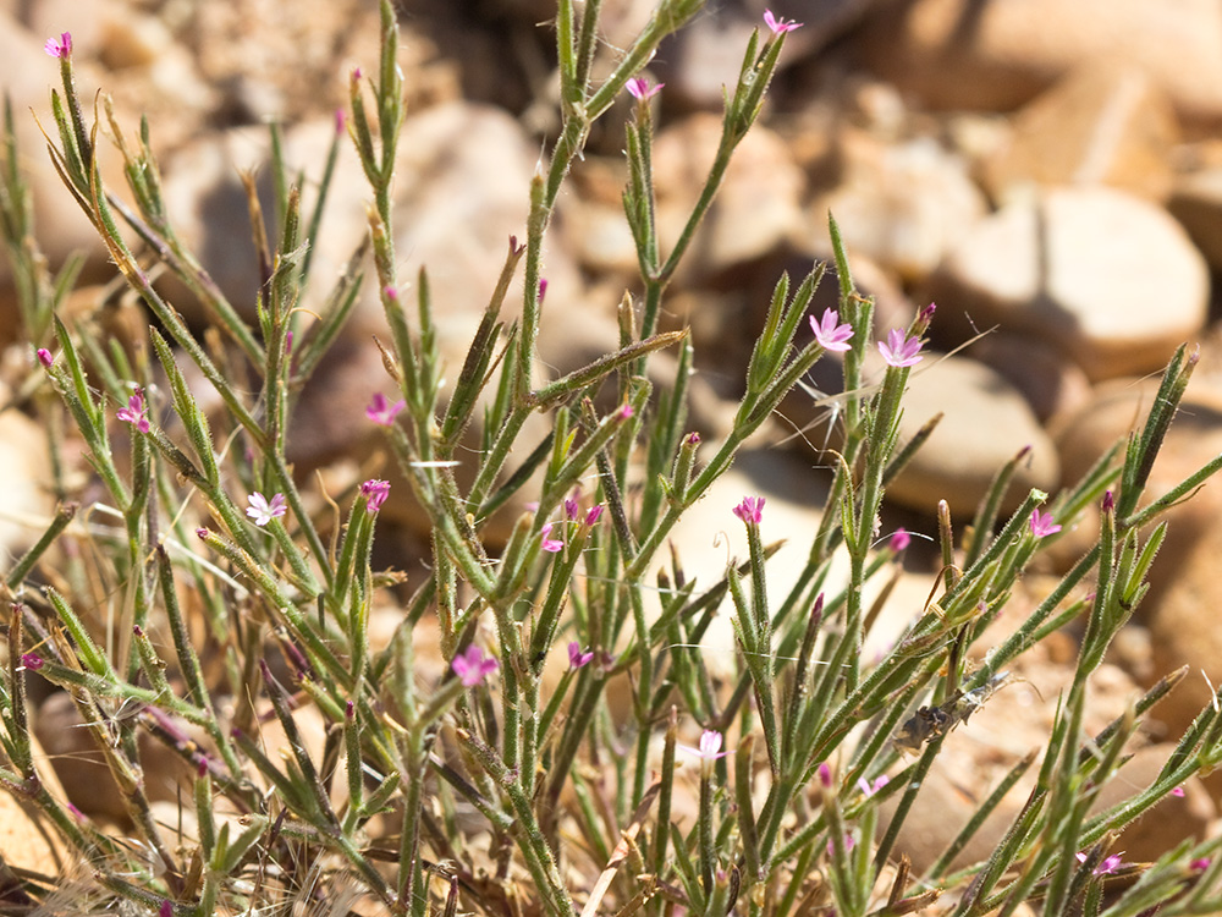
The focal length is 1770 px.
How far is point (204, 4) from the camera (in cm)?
28.3
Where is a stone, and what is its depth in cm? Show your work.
Location: (1078, 280)
Opposite edges: (939, 268), (1207, 290)
Apparent span = √((1207 - 939)² + (290 - 268)²) = 269 px
Real span ≈ 3.9 cm
Distance = focal length × real span / apparent span = 1770 × 3.9 / 269 = 25.7 cm
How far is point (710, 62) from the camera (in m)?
0.289
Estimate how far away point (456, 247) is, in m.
0.256
